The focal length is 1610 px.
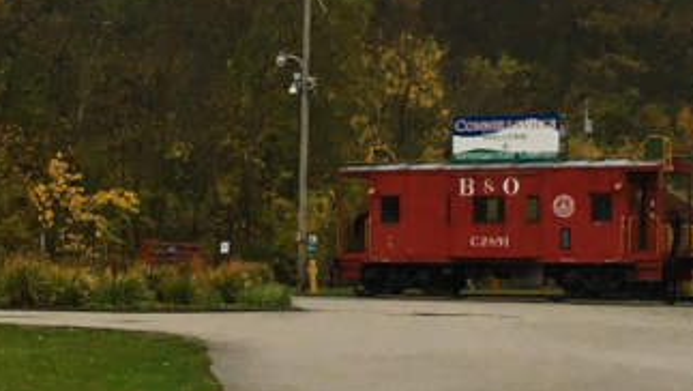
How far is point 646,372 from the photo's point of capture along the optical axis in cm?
1872

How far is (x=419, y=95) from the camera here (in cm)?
6046

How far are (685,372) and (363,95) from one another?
40.9m

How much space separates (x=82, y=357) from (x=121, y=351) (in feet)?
4.05

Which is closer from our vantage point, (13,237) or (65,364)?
(65,364)

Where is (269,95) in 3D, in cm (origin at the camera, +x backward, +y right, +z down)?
(-5582, -269, -347)

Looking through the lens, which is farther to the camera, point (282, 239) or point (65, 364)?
point (282, 239)

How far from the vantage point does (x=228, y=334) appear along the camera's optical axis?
23.6 metres

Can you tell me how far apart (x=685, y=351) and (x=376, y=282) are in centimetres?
2069

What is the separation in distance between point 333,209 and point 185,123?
5966 millimetres

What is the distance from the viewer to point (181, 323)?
26108 millimetres

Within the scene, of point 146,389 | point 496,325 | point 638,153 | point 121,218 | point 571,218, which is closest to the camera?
point 146,389

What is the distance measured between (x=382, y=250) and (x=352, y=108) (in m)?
18.5

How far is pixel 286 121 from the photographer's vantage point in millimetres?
56248

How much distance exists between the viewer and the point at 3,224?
4566cm

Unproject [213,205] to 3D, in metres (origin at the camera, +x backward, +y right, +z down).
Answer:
(-55.33, -4.60, 0.33)

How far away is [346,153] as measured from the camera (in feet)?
193

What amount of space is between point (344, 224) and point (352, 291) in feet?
8.55

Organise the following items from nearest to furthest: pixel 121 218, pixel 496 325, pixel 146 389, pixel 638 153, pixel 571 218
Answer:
1. pixel 146 389
2. pixel 496 325
3. pixel 571 218
4. pixel 121 218
5. pixel 638 153

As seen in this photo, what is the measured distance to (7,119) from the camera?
5276cm

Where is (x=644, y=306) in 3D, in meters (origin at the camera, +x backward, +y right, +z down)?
(-36.35, 6.66, 2.48)

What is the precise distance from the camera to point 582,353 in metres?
21.1
